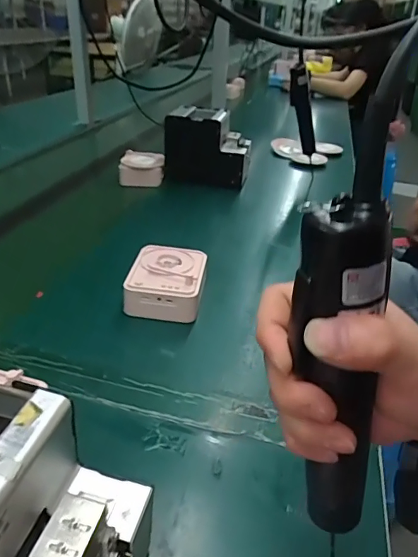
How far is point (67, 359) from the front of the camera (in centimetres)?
51.5

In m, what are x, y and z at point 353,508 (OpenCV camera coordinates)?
(0.084, 0.133, 0.260)

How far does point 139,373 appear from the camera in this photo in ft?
1.664

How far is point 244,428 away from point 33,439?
250 mm

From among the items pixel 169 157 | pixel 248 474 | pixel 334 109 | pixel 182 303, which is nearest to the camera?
pixel 248 474

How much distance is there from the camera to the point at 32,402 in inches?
10.67

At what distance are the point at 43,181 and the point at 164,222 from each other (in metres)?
0.529

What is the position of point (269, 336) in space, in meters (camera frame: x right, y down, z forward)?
(0.030, 0.029, 0.225)

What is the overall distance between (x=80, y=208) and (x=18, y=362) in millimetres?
556

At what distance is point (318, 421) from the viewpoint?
8.67 inches

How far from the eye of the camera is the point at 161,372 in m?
0.513

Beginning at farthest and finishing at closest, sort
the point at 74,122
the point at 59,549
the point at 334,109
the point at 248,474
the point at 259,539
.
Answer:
the point at 334,109
the point at 74,122
the point at 248,474
the point at 259,539
the point at 59,549

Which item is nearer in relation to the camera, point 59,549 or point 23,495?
point 59,549

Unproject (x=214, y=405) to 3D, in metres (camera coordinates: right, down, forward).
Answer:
(0.006, 0.134, 0.476)

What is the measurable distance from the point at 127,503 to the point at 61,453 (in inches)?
2.31

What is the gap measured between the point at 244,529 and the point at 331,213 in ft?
0.956

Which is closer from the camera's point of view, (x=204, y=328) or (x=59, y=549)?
(x=59, y=549)

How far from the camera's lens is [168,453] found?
16.63 inches

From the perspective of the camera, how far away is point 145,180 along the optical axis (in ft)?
3.372

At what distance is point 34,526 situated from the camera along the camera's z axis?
270 millimetres

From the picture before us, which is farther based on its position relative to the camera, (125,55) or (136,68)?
(125,55)

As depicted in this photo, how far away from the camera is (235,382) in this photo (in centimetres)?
50.7

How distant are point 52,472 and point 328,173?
107.9cm
